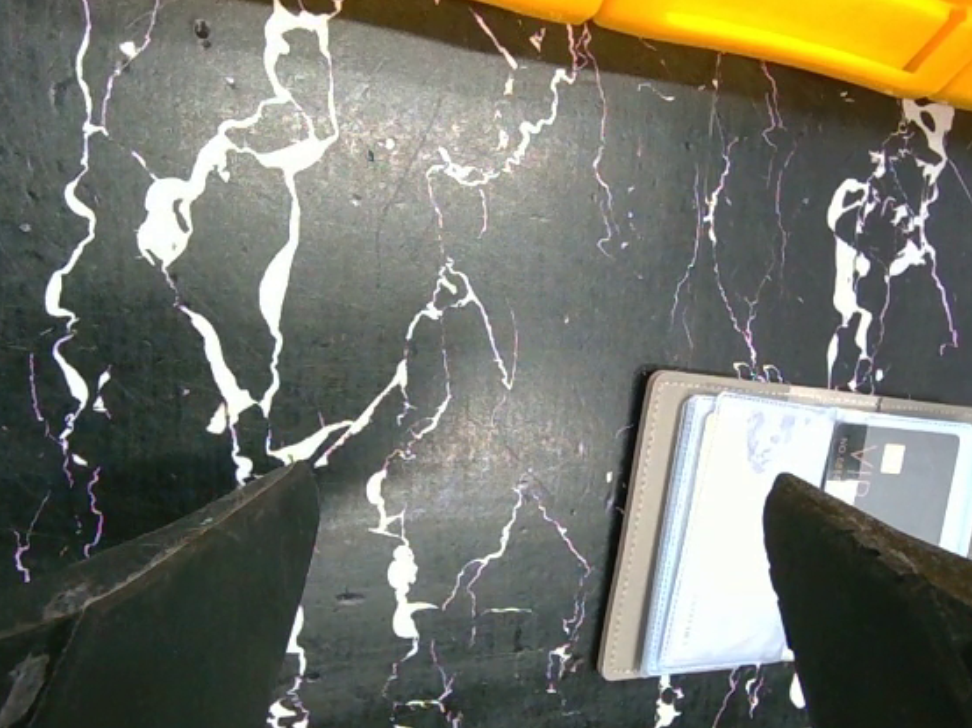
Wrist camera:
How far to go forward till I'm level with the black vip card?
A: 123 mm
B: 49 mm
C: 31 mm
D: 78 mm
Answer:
D
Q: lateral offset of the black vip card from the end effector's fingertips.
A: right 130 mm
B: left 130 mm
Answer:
A
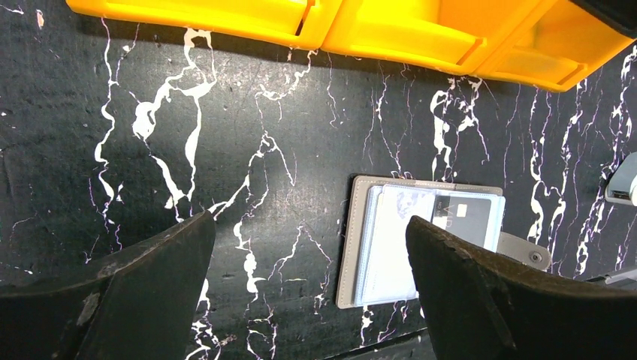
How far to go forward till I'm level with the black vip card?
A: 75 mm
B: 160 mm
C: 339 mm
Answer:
A
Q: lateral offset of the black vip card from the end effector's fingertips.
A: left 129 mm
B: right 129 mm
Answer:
B
